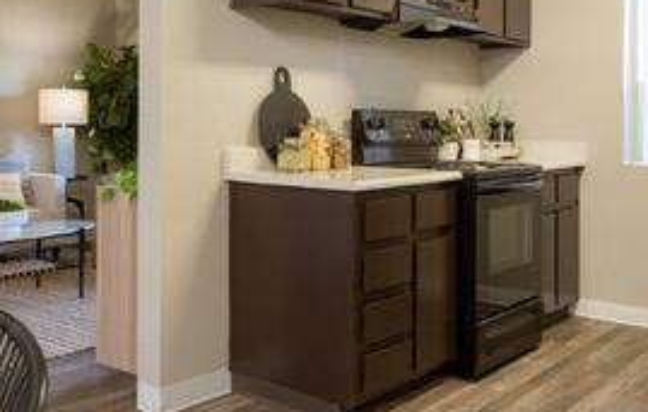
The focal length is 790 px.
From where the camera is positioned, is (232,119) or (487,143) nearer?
(232,119)

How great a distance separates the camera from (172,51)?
305cm

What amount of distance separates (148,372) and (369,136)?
1.62 m

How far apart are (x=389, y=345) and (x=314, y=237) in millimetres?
539

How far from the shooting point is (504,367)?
390cm

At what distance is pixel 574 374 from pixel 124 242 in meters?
2.14

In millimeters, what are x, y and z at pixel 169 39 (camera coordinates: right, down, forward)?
(-614, -660, 3035)

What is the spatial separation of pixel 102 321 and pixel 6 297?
1.63 m

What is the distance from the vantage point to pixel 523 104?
5.14m

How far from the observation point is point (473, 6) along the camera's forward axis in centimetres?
437

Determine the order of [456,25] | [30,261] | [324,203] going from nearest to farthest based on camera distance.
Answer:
[324,203] → [456,25] → [30,261]

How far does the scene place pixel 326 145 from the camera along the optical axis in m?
3.58

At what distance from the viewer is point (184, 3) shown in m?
3.08

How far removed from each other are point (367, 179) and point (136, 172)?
1.04 metres

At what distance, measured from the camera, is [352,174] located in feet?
11.3

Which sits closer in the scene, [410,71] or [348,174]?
[348,174]

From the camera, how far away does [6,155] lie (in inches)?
261

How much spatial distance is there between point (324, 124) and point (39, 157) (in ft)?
13.9

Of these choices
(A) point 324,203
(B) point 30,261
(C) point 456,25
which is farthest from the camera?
(B) point 30,261

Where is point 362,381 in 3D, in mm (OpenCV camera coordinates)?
(133, 657, 3123)

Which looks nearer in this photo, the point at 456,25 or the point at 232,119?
the point at 232,119

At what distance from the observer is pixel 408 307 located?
3347 millimetres

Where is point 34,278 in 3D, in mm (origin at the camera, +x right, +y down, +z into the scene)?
(-2092, 516, 5596)
